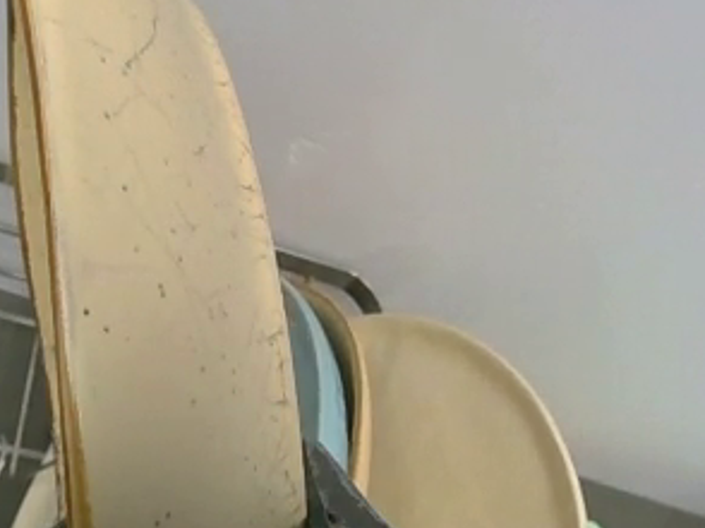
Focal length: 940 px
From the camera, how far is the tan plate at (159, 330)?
Estimated at 3.4 inches.

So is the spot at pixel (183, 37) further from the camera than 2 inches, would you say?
Yes

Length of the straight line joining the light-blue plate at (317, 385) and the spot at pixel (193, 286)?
6.7 inches

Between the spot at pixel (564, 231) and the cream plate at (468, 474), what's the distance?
Roughly 4.4 inches.

